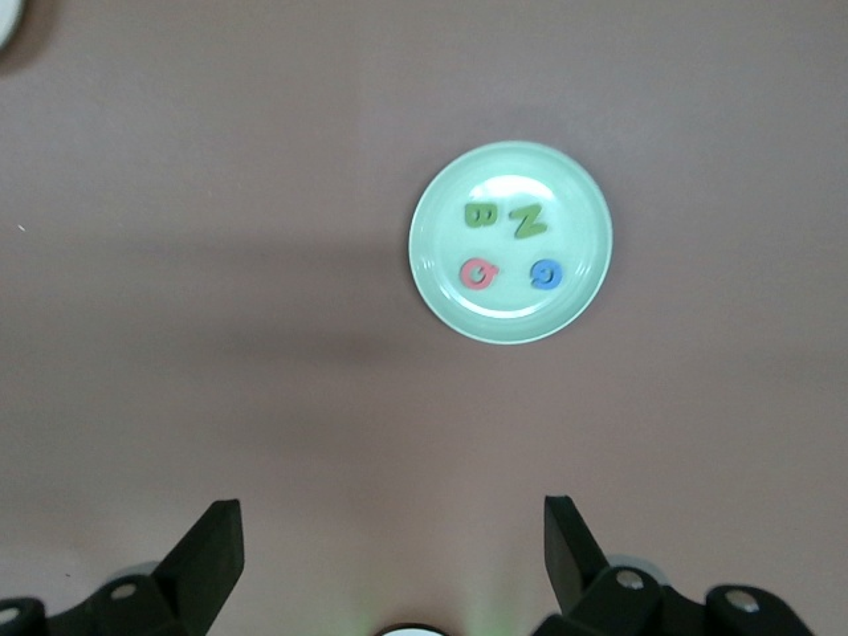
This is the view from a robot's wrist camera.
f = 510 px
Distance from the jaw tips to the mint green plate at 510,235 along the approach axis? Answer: About 14.6 inches
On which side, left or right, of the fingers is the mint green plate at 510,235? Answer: Right
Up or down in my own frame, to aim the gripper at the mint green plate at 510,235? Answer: Up
